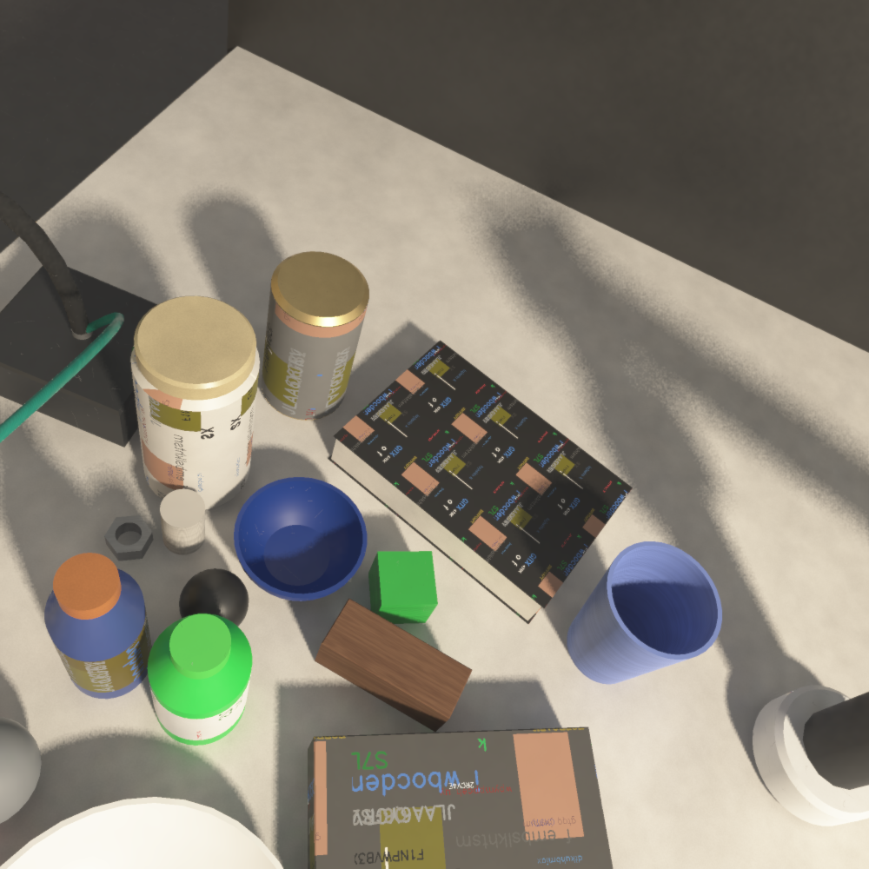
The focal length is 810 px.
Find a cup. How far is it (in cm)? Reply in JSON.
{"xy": [650, 609], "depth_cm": 57.0}
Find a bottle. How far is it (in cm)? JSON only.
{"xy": [200, 678], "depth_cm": 41.3}
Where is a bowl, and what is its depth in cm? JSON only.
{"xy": [300, 538], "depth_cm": 57.1}
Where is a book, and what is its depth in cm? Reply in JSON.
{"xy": [480, 478], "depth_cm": 59.7}
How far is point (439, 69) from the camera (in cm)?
77.9
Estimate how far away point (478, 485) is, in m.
0.594
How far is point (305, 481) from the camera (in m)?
0.560
